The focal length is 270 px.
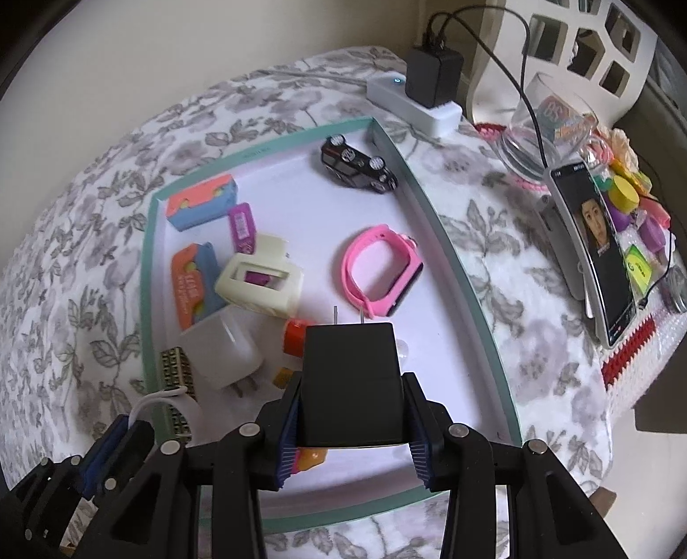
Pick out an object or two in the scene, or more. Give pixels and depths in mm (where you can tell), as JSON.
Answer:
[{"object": "cream clip", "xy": [259, 283], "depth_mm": 169}, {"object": "teal-rimmed white tray", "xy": [461, 278], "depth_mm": 163}, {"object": "white charger", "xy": [222, 349], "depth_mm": 145}, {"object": "toy car", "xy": [357, 165], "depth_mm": 199}, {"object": "pink watch band", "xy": [377, 269]}, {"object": "boxy black adapter", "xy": [350, 385], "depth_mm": 95}]

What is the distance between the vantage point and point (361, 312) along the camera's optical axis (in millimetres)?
176

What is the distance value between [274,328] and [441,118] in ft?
0.83

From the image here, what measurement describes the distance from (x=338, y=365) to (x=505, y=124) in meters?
0.37

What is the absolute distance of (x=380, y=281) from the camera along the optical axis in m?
0.19

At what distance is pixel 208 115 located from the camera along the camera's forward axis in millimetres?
311

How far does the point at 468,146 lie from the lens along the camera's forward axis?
246mm

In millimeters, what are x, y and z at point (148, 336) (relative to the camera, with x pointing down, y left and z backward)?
(39, 150, -166)

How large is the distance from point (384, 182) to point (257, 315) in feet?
0.45

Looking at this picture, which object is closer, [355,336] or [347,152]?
[355,336]

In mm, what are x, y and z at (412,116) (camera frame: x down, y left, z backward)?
(-178, -73, -251)

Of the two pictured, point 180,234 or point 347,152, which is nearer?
point 347,152

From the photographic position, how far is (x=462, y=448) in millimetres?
62

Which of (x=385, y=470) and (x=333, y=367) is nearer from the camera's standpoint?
(x=333, y=367)

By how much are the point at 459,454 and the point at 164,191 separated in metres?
0.30

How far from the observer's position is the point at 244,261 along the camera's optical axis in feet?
0.57

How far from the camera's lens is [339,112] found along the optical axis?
27.8cm

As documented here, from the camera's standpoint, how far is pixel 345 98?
0.952 feet
